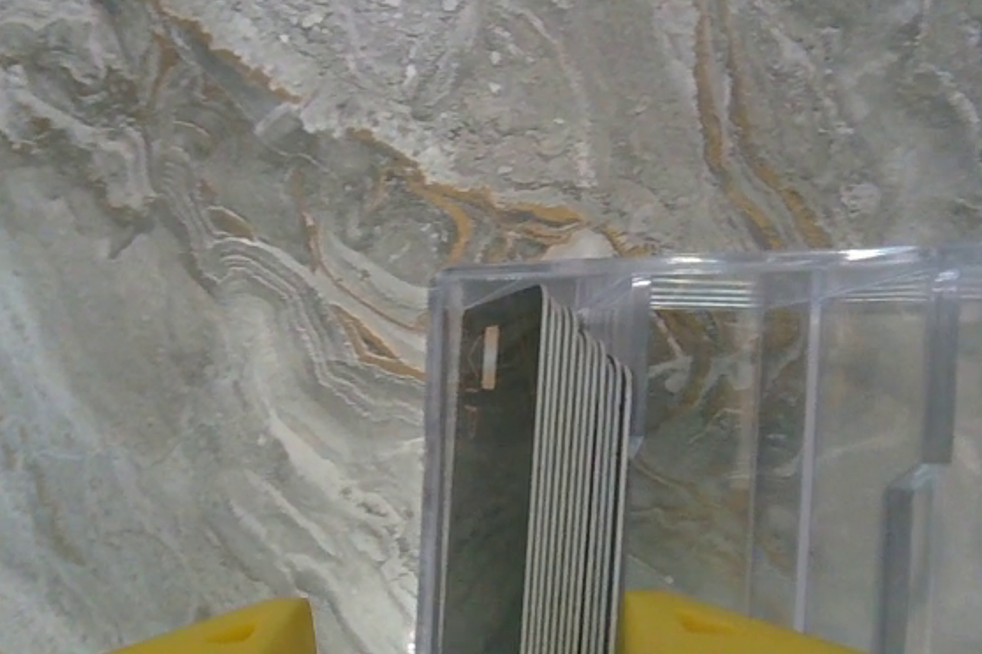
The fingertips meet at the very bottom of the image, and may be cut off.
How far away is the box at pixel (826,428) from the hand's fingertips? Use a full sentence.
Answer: Measured from the fingertips, the box at pixel (826,428) is 0.079 meters away.
